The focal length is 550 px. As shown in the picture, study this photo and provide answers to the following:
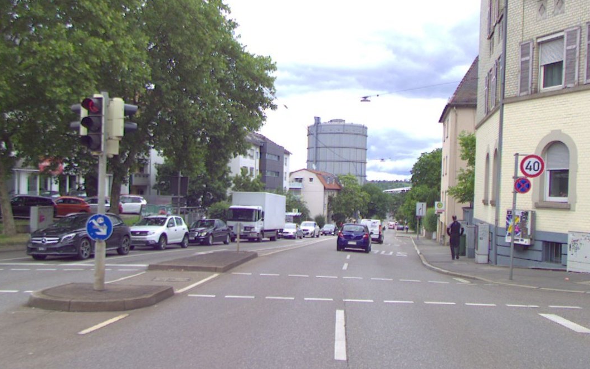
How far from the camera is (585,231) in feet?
50.7

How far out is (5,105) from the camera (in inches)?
899

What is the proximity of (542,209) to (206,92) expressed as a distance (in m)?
19.2

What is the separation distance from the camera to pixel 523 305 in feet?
30.8

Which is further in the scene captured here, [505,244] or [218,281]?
[505,244]

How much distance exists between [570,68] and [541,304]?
9398 mm

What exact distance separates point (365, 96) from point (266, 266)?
13900mm

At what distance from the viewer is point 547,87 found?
1746 centimetres

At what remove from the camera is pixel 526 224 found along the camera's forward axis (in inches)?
682

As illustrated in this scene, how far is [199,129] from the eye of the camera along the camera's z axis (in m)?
32.5

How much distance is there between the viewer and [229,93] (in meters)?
34.1

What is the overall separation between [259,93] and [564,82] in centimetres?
1933

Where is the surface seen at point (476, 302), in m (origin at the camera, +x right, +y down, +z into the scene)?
(3.12, 1.96, 9.65)

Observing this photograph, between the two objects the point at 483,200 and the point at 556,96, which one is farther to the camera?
the point at 483,200

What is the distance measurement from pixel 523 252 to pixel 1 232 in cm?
2148

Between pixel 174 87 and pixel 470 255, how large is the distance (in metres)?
16.7

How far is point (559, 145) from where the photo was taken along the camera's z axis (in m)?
17.0

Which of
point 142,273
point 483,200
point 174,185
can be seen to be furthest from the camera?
point 174,185

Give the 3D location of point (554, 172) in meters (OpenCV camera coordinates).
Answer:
(7.93, -0.34, 17.34)

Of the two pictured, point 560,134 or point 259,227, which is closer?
point 560,134

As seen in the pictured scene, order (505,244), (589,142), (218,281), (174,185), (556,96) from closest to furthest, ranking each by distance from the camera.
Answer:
(218,281), (589,142), (556,96), (505,244), (174,185)

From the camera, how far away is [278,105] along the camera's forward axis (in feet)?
114

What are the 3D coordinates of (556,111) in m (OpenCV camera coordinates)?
(7.75, -2.06, 16.88)
